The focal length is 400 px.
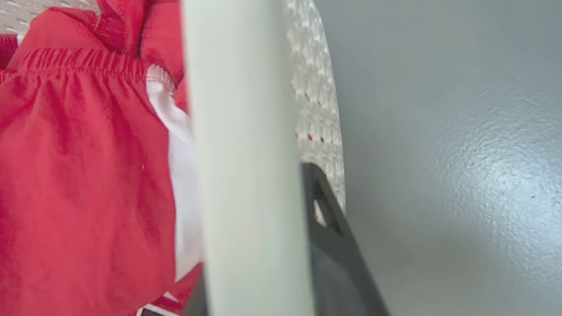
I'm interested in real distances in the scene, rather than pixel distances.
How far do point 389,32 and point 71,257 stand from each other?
16.1 centimetres

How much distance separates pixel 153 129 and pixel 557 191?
0.164 m

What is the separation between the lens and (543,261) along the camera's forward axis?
0.546 feet

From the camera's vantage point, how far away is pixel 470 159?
173 mm

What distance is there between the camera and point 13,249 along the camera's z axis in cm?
14.1

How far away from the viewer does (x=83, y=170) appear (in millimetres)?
141

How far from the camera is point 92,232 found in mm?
138

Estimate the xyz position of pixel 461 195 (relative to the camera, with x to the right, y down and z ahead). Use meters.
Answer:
(0.079, 0.016, 0.175)

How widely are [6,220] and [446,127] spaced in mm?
180

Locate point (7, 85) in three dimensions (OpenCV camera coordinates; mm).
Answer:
(-108, -29, 152)

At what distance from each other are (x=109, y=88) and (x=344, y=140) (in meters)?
0.105

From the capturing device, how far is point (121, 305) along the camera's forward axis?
142 millimetres

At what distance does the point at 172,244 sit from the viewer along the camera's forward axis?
5.64 inches

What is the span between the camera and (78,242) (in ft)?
0.454

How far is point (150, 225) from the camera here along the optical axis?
0.142 meters

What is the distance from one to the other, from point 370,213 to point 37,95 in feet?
0.487

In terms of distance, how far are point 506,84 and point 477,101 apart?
0.043 feet

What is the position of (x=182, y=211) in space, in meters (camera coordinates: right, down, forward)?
(-0.035, 0.020, 0.145)
